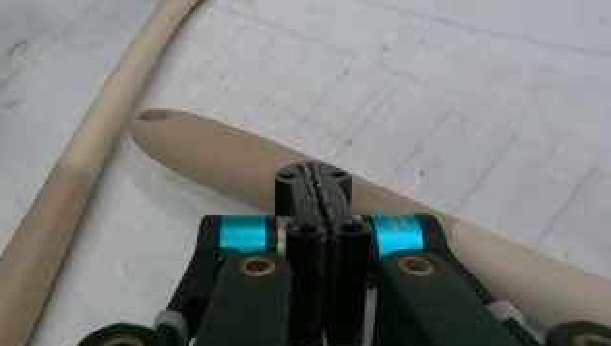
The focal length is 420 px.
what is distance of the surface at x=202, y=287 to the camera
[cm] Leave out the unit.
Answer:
7.3
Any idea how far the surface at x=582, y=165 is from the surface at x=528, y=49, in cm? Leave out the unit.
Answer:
4.2
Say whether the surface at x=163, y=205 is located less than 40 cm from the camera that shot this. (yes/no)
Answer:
yes
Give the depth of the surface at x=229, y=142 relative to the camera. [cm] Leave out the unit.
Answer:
11.8
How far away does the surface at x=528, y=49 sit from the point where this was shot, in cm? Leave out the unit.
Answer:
13.2
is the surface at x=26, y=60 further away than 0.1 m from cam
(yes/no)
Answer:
yes
